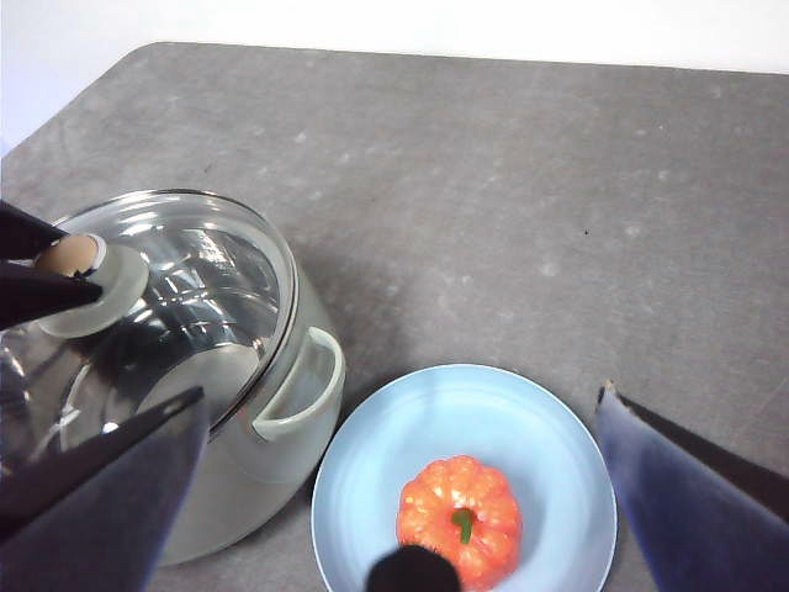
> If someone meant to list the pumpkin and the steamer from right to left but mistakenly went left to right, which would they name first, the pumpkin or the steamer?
The steamer.
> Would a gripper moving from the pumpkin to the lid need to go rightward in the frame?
No.
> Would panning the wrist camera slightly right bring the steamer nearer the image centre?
No.
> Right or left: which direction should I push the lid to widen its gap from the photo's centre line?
Left.
